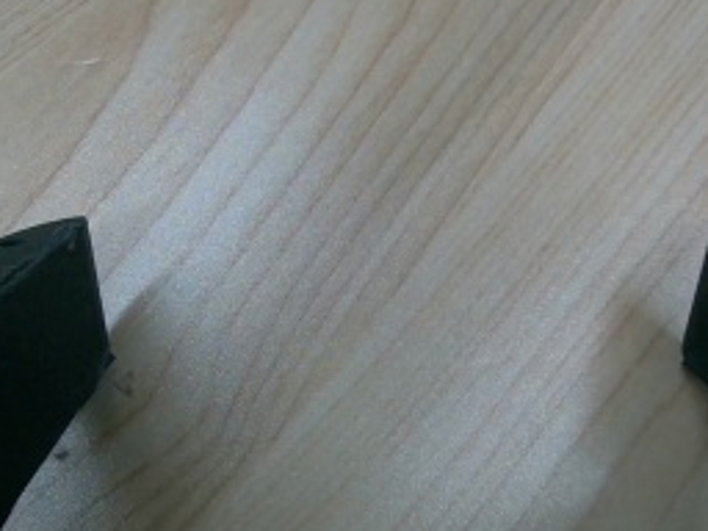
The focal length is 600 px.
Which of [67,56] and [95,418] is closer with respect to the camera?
[95,418]

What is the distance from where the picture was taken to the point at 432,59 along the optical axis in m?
0.116

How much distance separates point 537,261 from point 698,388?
0.031 metres

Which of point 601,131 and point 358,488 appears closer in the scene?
point 358,488

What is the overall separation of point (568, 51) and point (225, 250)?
7.7 centimetres

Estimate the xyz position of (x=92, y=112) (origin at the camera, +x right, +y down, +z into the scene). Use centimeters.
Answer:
(-4.9, -2.9, 11.1)

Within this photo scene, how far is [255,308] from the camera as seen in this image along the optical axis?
0.098 meters

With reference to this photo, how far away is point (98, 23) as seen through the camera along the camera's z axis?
118 mm

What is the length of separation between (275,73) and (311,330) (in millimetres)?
51

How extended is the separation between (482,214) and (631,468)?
0.151ft

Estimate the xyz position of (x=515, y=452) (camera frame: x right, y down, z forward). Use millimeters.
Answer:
(24, 28, 90)

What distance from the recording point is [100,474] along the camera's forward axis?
0.088 meters

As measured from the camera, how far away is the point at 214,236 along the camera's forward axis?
102 millimetres

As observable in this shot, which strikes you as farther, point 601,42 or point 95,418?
point 601,42

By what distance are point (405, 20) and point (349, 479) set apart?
87 millimetres

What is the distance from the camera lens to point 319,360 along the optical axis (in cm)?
9.5

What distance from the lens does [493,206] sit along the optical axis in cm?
10.5

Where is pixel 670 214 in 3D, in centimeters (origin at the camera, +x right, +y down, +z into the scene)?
(5.5, -0.9, 10.5)

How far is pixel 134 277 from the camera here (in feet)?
0.326

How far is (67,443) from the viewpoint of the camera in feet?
0.295

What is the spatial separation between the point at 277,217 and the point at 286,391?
30mm
